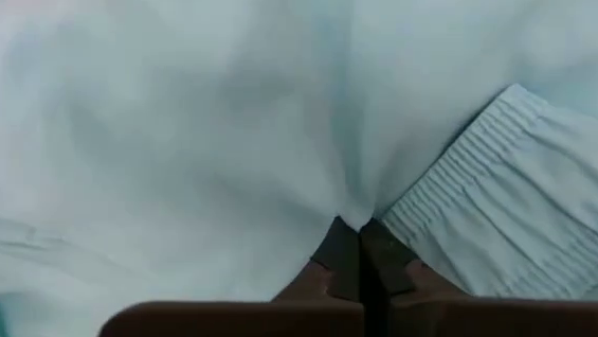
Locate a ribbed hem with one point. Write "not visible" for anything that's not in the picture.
x=478, y=143
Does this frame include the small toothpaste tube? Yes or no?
no
